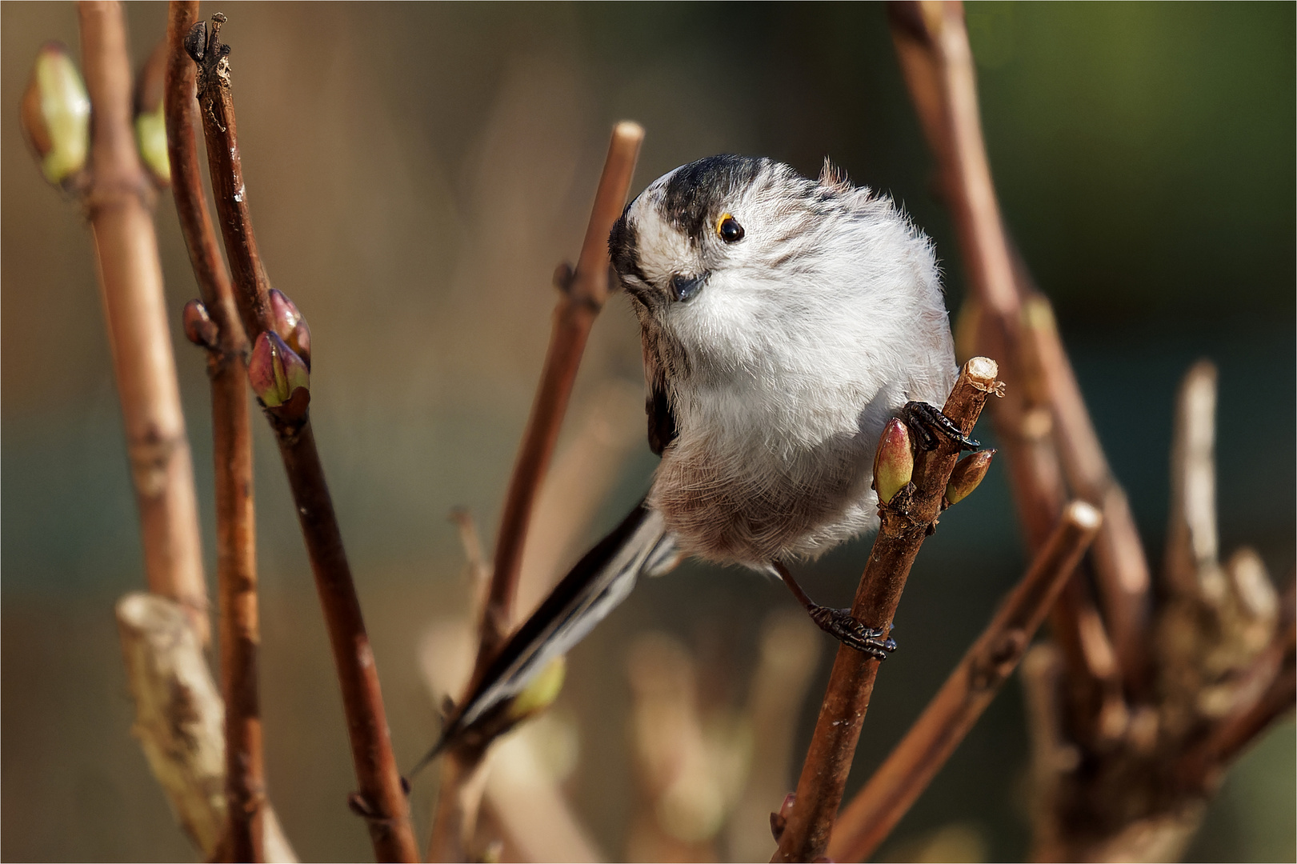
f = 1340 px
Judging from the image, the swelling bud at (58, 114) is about 1.9cm long.
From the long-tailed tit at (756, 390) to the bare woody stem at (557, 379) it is 3.0cm.
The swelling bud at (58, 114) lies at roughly 17.9cm from the camera.
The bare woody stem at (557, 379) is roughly 0.5cm across.
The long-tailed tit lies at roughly 19.6cm from the camera.
